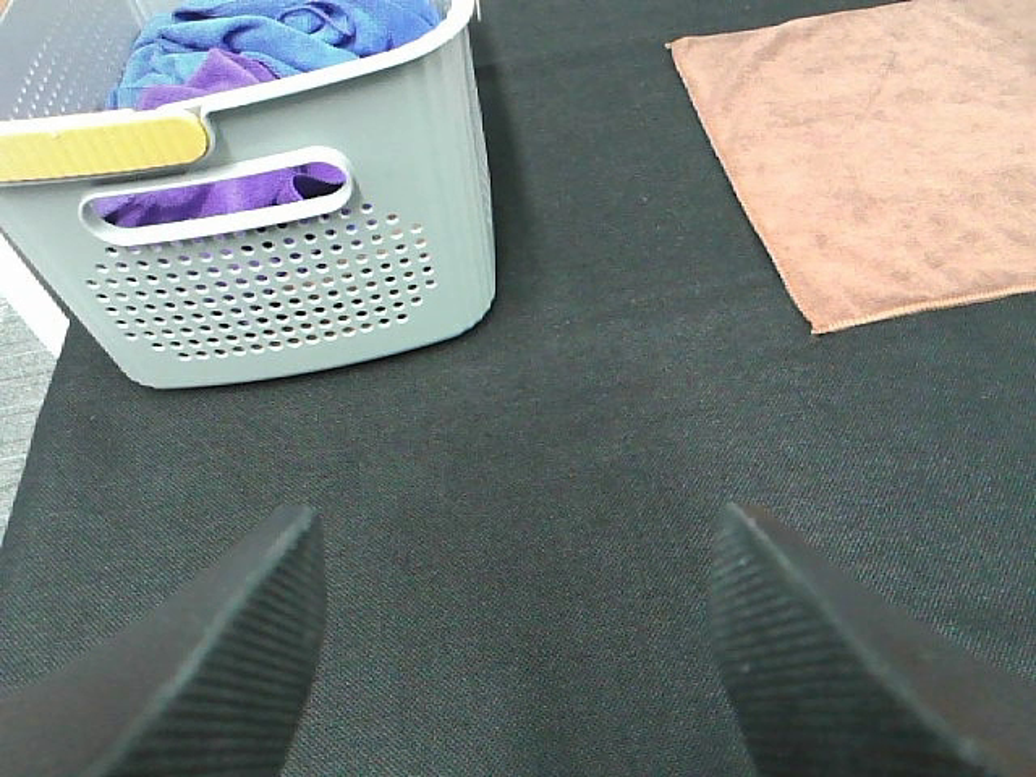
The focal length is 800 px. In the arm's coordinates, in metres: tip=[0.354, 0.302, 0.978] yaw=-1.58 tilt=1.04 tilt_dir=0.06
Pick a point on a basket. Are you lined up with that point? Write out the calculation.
Basket: at (326, 243)
Spot straight below the gripper: below the picture
Gap right in the picture: about -0.105 m
Gap up in the picture: about 0.237 m
Picture right, in the arm's axes = (cos(yaw), sin(yaw)) = (cos(-1.58), sin(-1.58)) = (-0.009, -1.000)
Picture up, in the arm's axes = (-sin(yaw), cos(yaw)) = (1.000, -0.009)
Move = gap right * picture right + gap up * picture up = -0.105 * (-0.009, -1.000) + 0.237 * (1.000, -0.009) = (0.238, 0.103) m
Goal = tip + move = (0.354, 0.302) + (0.238, 0.103) = (0.592, 0.405) m
Length of the move = sqrt(0.238^2 + 0.103^2) = 0.259 m
Lined up (within 0.02 m)? 0.259 >= 0.02, so no
